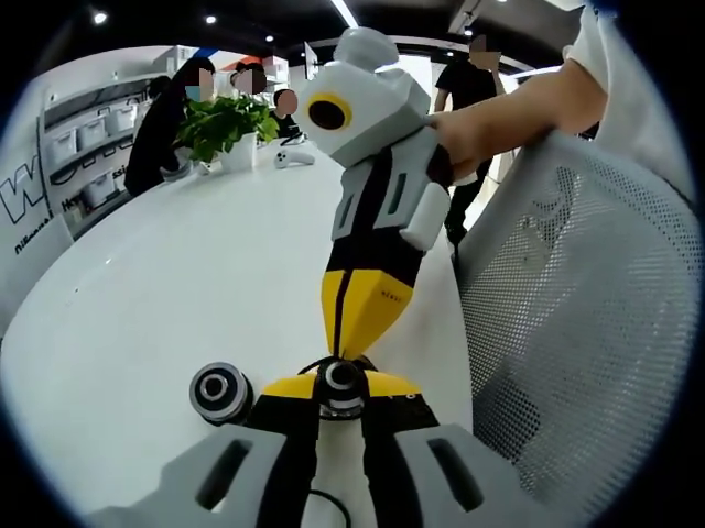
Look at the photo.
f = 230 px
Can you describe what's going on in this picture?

A fisheye view shows a gripper at a white table holding a round black and metal part, while a hand holds a similar grey, black and yellow device touching the same part, with people and a potted plant in the background.

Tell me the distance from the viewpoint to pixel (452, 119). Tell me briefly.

Approximately 13.8 cm.

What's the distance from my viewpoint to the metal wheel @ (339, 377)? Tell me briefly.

Somewhere near 12.4 cm.

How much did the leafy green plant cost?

I can't tell the plant's price from a photo.

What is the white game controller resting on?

The white table.

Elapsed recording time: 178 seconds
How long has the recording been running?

It has been running for 178 seconds.

